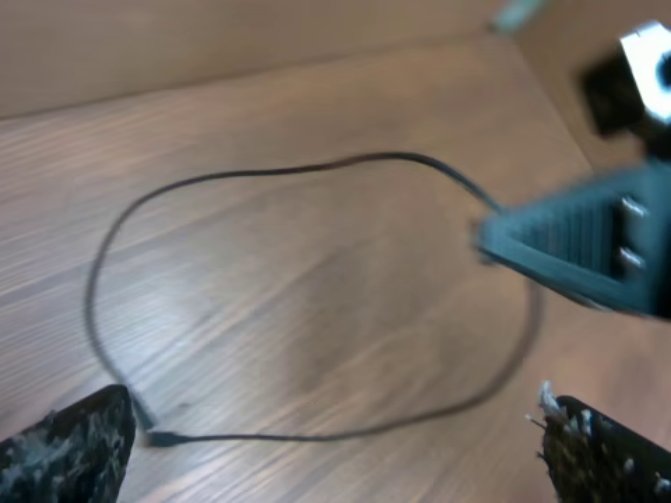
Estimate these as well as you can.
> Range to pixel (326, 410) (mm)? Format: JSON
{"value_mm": 487}
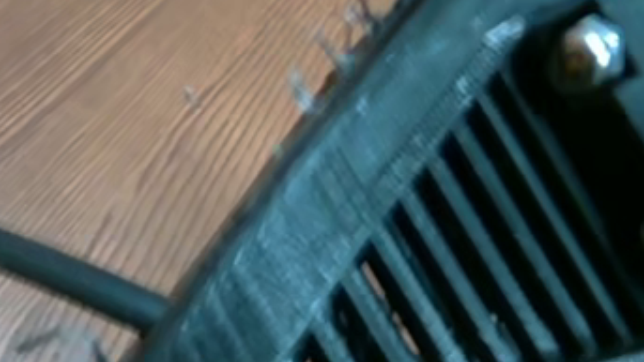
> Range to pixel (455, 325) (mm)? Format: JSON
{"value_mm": 63}
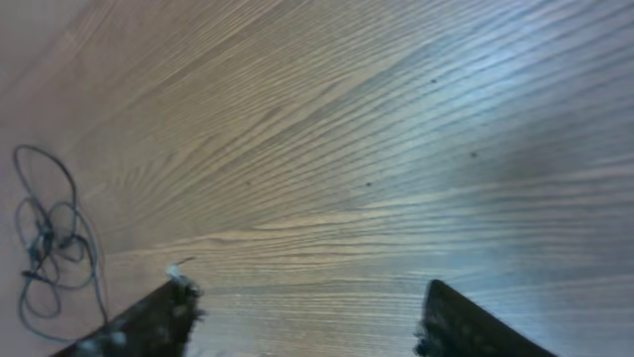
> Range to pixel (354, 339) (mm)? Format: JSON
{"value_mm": 337}
